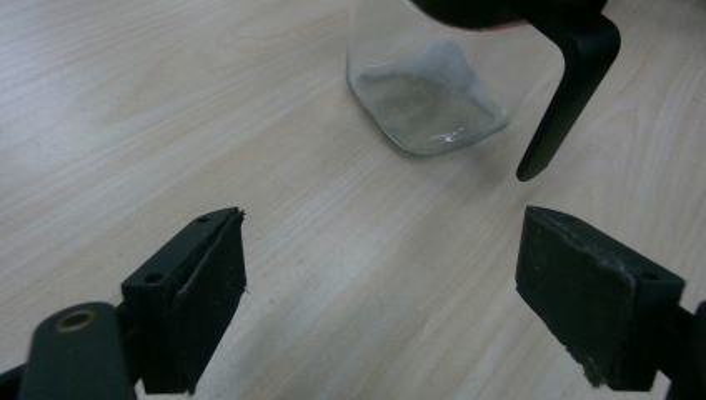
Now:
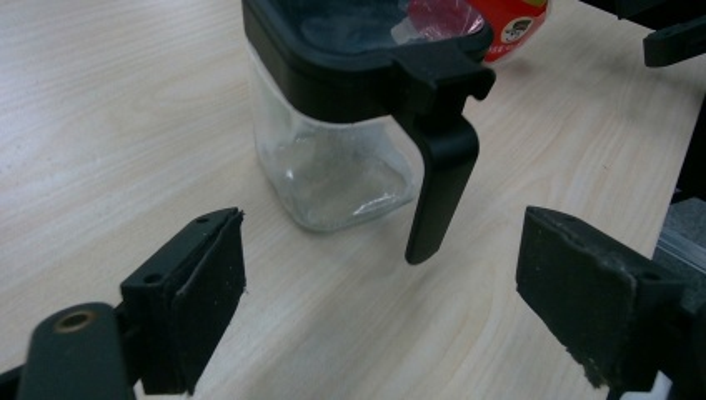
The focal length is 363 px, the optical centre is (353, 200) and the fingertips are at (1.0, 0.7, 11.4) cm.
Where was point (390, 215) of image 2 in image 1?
[483, 142]
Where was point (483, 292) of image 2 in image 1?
[583, 213]
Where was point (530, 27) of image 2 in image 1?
out of view
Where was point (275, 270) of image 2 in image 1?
[381, 191]
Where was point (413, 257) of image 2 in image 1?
[526, 172]
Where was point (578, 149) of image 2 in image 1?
[664, 81]
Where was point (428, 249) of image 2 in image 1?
[539, 165]
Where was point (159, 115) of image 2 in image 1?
[243, 52]
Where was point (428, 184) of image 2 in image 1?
[568, 85]
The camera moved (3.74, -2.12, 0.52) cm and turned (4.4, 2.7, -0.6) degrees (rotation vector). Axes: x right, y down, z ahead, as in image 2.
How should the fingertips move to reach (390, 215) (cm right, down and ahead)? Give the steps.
Match in image 1: (483, 142)
Lens distortion: small
Corrected for the turn = (483, 142) rotated by (-4.4, -2.7, 0.6) degrees = (463, 172)
Parallax in x = 463 − 390 = 73 px
Pixels from centre = 463 − 353 = 110 px
Depth = (focal length × move right − pixels from centre × move ahead) / parallax = (363 × 3.74 − 110 × 0.52) / 73 = (1357.62 − 57.2) / 73 = 1300.42 / 73 = 17.8 cm
Right of the camera = (x − centre x) × depth / focal length = (390 − 353) × 17.8 / 363 = 1.8 cm
Down from the camera = (y − centre y) × depth / focal length = (215 − 200) × 17.8 / 363 = 0.7 cm
Offset = (right, down, depth) − fingertips = (1.8, 0.7, 17.8) − (1.0, 0.7, 11.4) = (0.8, 0.0, 6.4) cm
If I closed now, would that point be between the fingertips? no
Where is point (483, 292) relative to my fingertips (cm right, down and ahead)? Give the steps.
Match in image 1: (583, 213)
Lens distortion: small
Corrected for the turn = (583, 213) rotated by (-4.4, -2.7, 0.6) degrees = (561, 243)
Parallax in x = 561 − 483 = 78 px
Pixels from centre = 561 − 353 = 208 px
Depth = (focal length × move right − pixels from centre × move ahead) / parallax = (363 × 3.74 − 208 × 0.52) / 78 = (1357.62 − 108.16) / 78 = 1249.46 / 78 = 16.0 cm
Right of the camera = (x − centre x) × depth / focal length = (483 − 353) × 16.0 / 363 = 5.7 cm
Down from the camera = (y − centre y) × depth / focal length = (292 − 200) × 16.0 / 363 = 4.1 cm
Offset = (right, down, depth) − fingertips = (5.7, 4.1, 16.0) − (1.0, 0.7, 11.4) = (4.7, 3.4, 4.6) cm
If I closed now, would that point be between the fingertips? no
